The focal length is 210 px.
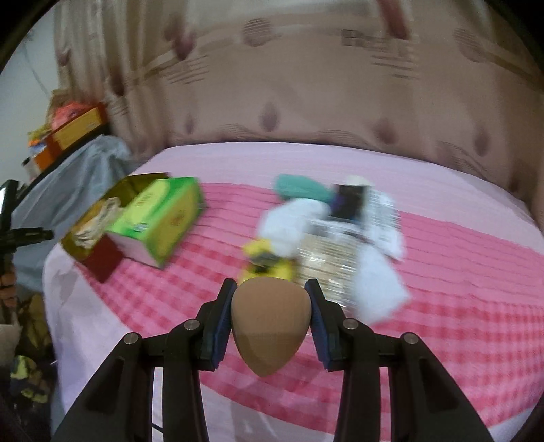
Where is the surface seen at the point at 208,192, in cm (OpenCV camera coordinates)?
(-11.1, -6.4, 35.5)

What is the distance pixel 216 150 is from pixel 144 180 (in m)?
0.213

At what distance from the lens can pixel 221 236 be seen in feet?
0.874

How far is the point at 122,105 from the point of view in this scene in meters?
0.498

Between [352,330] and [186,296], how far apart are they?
0.604ft

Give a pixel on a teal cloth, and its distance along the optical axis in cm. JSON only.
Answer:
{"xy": [299, 187], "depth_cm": 25.5}

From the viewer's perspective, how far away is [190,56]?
38.8cm

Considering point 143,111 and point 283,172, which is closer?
point 283,172

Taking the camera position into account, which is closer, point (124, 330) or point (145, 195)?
point (124, 330)

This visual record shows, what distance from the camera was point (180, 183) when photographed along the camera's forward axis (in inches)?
10.72

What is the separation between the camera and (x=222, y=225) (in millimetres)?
283

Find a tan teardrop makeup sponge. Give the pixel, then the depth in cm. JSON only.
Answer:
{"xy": [271, 323], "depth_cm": 9.2}

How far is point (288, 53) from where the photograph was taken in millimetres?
326

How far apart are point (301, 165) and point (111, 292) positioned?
384 millimetres

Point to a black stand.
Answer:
(14, 231)

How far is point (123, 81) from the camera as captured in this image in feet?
1.378

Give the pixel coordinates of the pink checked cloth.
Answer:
(459, 306)

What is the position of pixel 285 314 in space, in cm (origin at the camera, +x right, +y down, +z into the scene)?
(0.6, 4.1, 9.4)

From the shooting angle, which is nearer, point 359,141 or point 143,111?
point 359,141

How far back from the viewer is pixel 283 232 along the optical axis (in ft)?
0.715

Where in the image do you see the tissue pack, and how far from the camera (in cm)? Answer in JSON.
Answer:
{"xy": [160, 221], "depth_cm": 23.0}

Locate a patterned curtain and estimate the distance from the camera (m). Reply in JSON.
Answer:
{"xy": [306, 95], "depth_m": 0.384}

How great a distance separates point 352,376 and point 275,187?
0.237 metres
